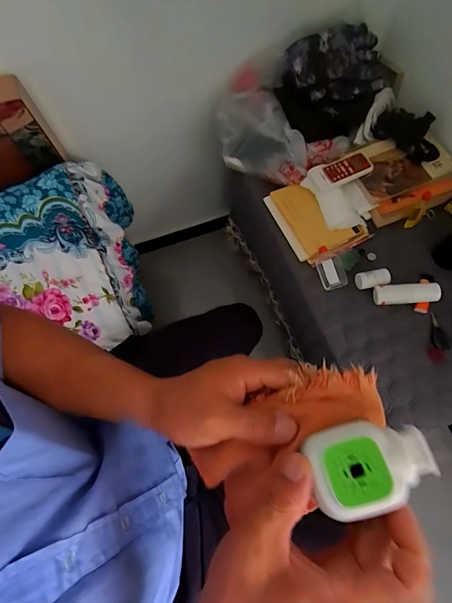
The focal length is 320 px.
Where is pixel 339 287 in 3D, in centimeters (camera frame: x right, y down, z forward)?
(23.6, -2.9, 67.4)

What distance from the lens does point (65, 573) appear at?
22.2 centimetres

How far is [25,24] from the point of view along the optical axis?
436mm

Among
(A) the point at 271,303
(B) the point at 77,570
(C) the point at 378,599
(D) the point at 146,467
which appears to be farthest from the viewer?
(A) the point at 271,303

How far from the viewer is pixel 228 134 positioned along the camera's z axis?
749 millimetres

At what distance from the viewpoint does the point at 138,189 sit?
3.412ft

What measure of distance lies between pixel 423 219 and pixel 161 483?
0.725 meters

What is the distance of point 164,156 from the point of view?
0.933m

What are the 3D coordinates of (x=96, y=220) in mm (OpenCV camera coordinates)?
(-284, -178, 711)

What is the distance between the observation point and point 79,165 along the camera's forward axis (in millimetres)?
740

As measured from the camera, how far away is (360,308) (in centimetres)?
65.9

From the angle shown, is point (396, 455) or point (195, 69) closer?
point (396, 455)

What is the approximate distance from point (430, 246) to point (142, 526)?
734 millimetres

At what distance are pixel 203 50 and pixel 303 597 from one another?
0.865 metres

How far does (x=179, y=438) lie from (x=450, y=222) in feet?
2.486

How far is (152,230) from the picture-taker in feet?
4.020

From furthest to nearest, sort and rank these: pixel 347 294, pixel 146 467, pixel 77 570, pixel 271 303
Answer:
pixel 271 303, pixel 347 294, pixel 146 467, pixel 77 570

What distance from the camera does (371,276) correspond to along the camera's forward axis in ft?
2.140

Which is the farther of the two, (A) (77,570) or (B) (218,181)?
(B) (218,181)

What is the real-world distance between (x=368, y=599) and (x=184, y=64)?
0.865 meters

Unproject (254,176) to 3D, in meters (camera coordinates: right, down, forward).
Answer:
(0.067, -0.293, 0.761)

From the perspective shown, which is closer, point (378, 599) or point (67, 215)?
point (378, 599)

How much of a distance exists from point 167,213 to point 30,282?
58.6 centimetres
